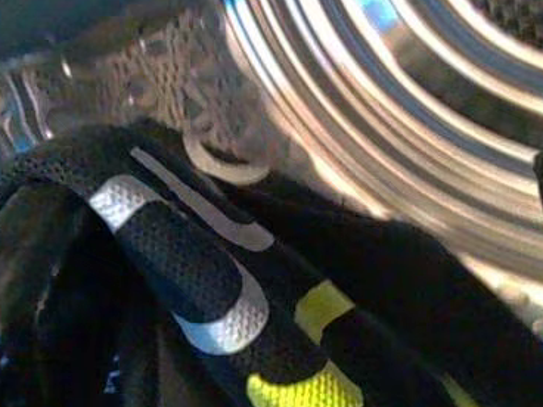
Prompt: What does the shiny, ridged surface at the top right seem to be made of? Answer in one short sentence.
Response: It seems to be made of metal.

Prompt: please estimate depth for the spot at (232, 314)
Round it.
Response: 7 cm or so.

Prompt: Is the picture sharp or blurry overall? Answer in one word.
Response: Blurry

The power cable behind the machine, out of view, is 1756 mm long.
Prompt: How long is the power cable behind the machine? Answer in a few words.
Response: 1756 mm

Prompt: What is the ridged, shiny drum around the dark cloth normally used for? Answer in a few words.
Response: Washing or drying laundry

